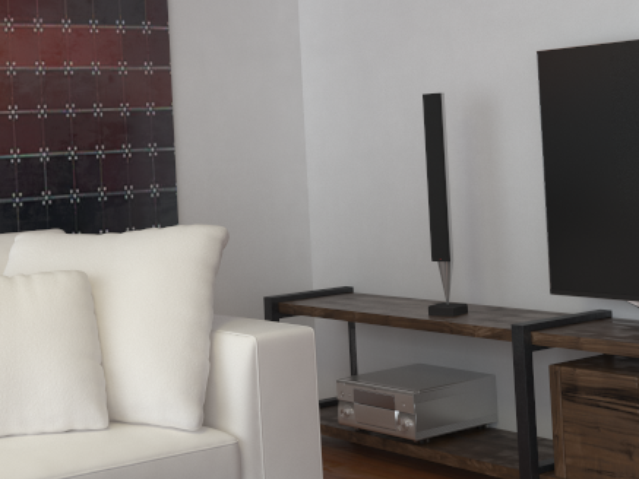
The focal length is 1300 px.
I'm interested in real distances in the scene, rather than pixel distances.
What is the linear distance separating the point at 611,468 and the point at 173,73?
2001mm

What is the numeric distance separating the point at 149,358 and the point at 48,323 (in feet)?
0.81

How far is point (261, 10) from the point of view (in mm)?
4795

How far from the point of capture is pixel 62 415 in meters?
2.91

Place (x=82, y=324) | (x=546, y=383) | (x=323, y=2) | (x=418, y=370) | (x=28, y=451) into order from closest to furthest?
(x=28, y=451) → (x=82, y=324) → (x=546, y=383) → (x=418, y=370) → (x=323, y=2)

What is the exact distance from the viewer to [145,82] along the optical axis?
4465 mm

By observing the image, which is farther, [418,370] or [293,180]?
[293,180]

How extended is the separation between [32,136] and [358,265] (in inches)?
51.1

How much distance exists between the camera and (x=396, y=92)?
4533 mm

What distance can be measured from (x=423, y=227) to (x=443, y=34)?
0.66m

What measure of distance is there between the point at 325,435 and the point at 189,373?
1.78 metres

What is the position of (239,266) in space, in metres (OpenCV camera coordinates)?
(-0.29, 0.10, 4.76)

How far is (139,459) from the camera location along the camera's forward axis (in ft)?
9.29

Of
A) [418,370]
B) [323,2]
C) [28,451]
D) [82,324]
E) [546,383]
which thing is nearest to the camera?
[28,451]

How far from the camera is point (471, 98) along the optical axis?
427 cm

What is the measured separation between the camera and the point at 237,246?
4757 mm

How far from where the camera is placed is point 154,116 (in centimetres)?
449

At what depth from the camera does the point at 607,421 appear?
355 centimetres

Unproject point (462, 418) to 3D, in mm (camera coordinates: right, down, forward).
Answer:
(443, 556, 4210)

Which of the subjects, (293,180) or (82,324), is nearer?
(82,324)

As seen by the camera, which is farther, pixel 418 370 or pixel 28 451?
pixel 418 370

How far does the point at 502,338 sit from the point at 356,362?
112cm

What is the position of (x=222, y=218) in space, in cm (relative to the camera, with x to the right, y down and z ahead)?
(-35, -8, 471)
